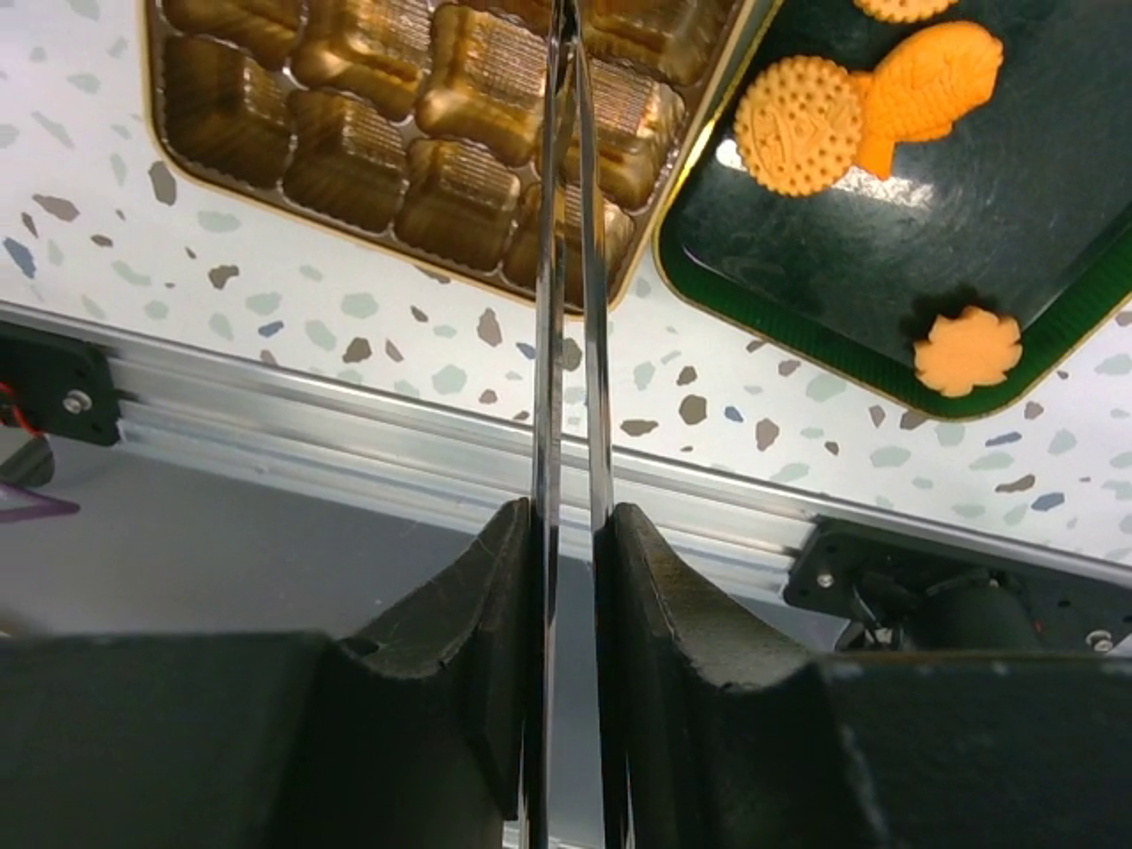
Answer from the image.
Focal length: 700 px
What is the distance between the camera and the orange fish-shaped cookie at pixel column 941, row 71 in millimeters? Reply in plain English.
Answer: The orange fish-shaped cookie at pixel column 941, row 71 appears at a camera distance of 233 millimetres.
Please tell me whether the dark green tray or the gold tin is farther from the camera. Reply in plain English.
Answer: In this photo, of the dark green tray and the gold tin, the more distant one is the dark green tray.
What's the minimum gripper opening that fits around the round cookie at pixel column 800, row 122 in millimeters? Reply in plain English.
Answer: To fit around the round cookie at pixel column 800, row 122, the fingers should spread 45 millimetres.
